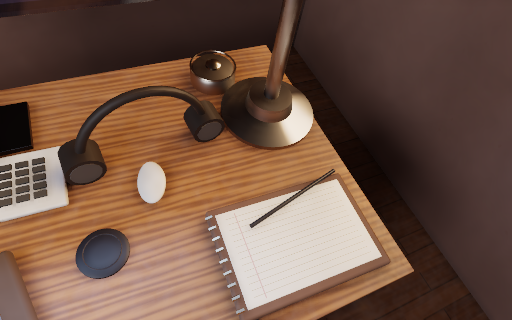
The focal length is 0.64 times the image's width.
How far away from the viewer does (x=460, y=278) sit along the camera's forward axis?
181.7 cm

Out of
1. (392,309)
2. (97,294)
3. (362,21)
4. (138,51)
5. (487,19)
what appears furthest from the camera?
(138,51)

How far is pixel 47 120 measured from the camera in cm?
114.6

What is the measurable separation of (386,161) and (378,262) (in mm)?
1249

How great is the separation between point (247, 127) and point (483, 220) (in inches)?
49.35

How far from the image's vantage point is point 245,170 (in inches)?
44.78

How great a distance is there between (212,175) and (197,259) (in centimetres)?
28.2

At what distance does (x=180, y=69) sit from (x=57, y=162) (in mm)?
589

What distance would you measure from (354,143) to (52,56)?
197.4 cm

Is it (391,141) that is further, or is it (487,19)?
(391,141)

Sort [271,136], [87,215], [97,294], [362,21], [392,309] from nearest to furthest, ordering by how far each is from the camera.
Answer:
1. [97,294]
2. [87,215]
3. [271,136]
4. [392,309]
5. [362,21]

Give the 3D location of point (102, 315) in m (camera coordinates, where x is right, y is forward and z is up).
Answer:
(-0.387, 0.841, -0.392)

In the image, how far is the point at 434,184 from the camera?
1.808 m

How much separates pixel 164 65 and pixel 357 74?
129.2 centimetres

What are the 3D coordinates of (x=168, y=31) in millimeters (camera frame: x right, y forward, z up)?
(-573, 2187, 842)

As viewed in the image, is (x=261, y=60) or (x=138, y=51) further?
(x=138, y=51)

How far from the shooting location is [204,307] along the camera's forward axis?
88.2cm

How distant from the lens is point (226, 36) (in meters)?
2.409

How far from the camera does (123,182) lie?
3.455ft

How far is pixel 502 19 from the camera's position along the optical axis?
1.291 m

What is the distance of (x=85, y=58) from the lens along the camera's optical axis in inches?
82.80

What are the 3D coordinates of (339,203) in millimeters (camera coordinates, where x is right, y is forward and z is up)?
(269, 1077, -140)

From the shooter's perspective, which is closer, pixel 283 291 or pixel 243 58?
pixel 283 291
